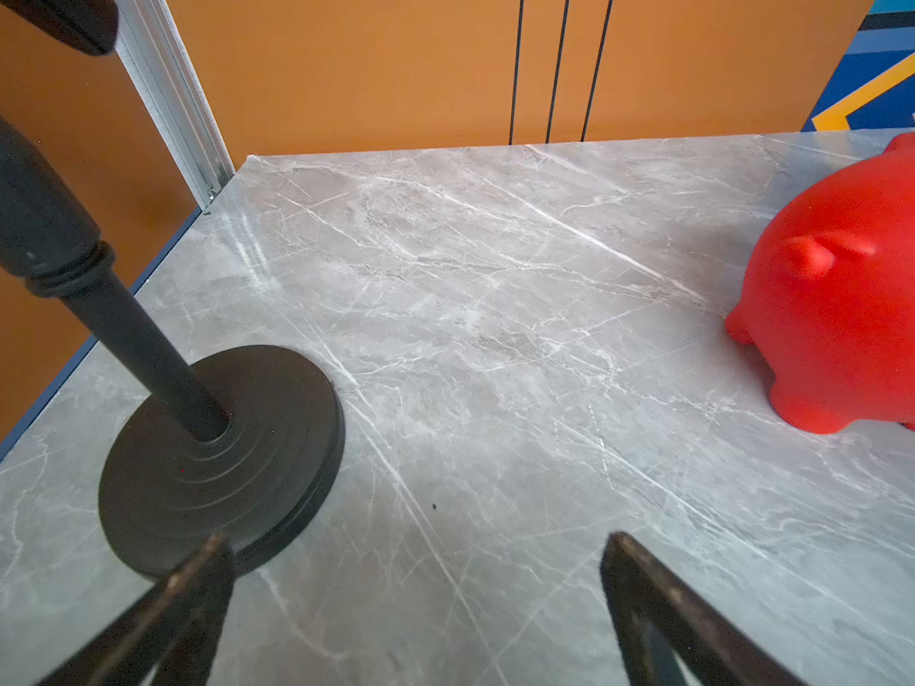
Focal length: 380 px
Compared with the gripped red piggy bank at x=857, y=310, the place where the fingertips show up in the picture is lower.
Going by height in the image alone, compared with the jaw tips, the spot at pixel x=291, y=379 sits higher.
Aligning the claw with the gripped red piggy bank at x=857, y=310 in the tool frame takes 159 mm right and 33 mm up.
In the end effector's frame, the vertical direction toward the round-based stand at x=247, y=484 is down.
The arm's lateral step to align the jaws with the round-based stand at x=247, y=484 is 75 mm left.
